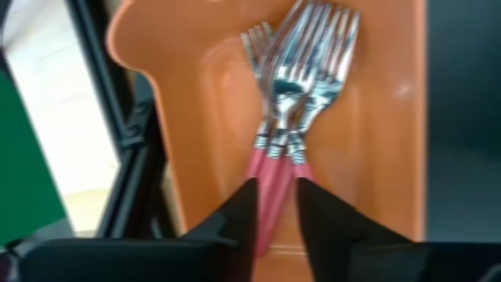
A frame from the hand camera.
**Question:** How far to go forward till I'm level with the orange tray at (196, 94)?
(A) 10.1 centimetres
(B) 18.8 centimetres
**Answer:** A

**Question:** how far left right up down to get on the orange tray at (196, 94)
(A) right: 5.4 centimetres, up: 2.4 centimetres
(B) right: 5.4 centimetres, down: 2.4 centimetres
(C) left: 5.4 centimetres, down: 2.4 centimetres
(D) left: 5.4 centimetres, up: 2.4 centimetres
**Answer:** D

